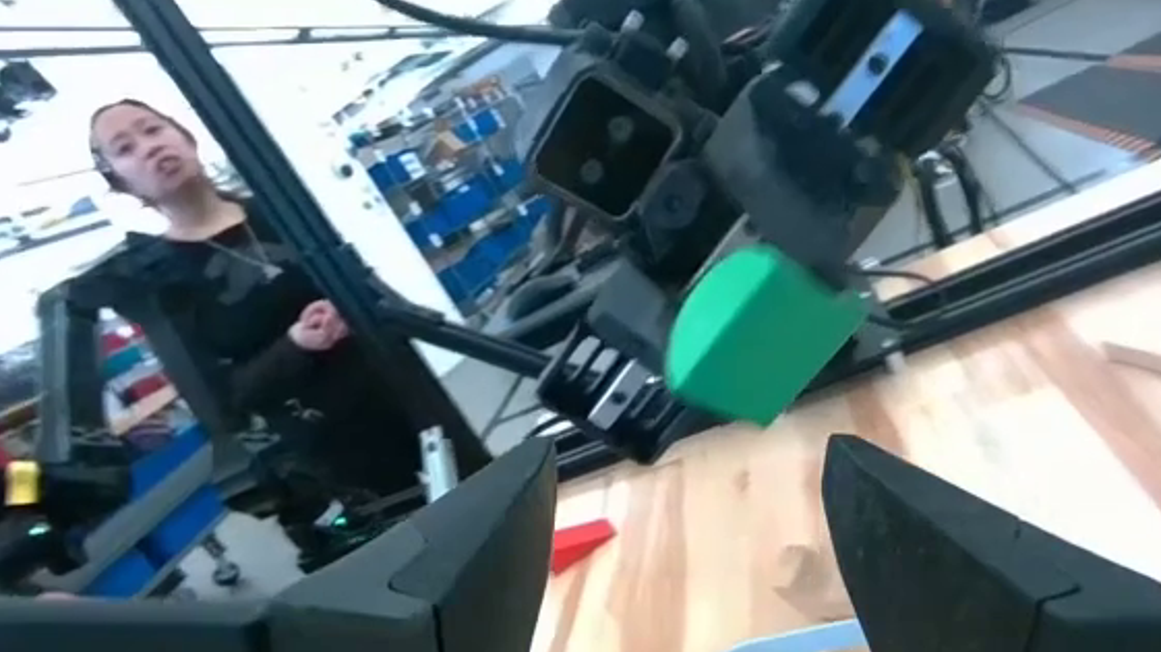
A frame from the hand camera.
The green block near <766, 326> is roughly 4.1 centimeters across.
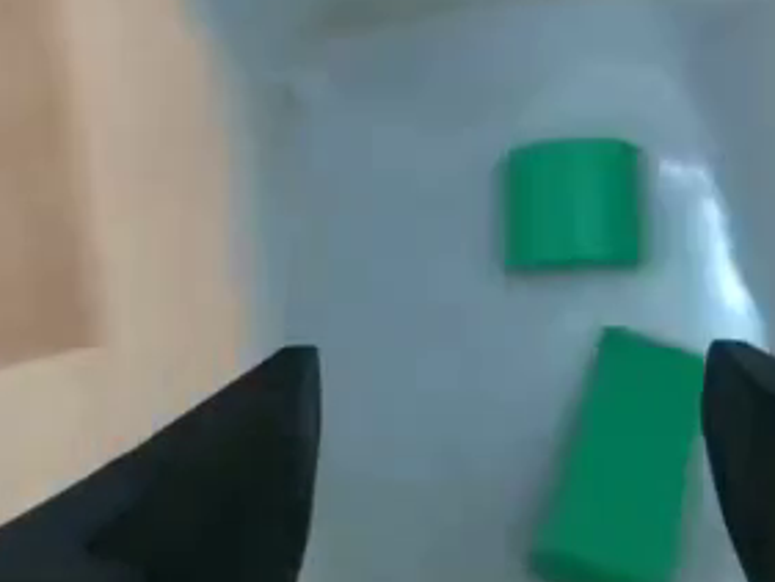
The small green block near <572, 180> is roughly 3.4 centimeters across.
